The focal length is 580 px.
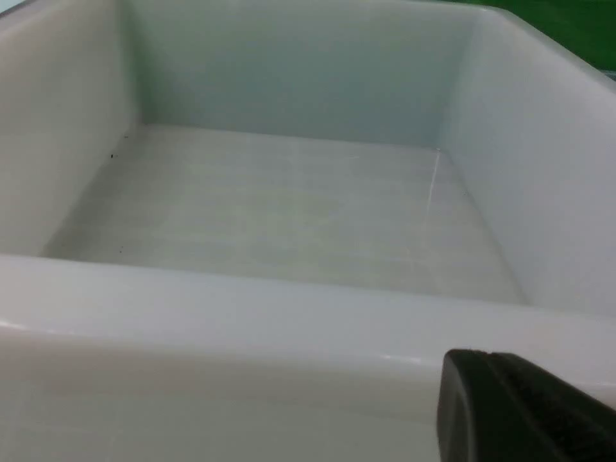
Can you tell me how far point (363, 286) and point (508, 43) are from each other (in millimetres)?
257

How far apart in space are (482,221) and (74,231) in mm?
331

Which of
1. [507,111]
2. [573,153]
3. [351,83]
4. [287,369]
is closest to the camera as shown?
[287,369]

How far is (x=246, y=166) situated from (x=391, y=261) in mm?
176

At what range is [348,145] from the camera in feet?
1.944

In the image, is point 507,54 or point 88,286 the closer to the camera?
point 88,286

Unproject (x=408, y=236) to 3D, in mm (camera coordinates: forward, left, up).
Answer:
(468, -80, -4)

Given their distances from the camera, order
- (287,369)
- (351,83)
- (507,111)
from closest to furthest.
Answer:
(287,369) → (507,111) → (351,83)

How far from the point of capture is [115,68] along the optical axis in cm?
50.8

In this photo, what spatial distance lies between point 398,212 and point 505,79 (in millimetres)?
141

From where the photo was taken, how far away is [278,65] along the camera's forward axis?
0.554m

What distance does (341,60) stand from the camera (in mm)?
557

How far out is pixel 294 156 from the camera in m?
0.562

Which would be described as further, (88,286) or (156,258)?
(156,258)

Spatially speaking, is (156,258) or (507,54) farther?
(507,54)

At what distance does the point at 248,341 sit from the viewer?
0.138 m

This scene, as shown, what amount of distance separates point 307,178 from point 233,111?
0.367ft

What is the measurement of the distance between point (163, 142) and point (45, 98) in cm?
16.8

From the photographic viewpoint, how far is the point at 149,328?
0.139 metres

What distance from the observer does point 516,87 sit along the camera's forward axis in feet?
1.572

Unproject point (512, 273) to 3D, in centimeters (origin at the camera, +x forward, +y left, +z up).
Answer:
(43.7, -14.9, -3.1)

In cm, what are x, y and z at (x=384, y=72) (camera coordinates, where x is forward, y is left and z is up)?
(56.7, -7.3, 15.2)

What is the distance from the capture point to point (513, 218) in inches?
17.68
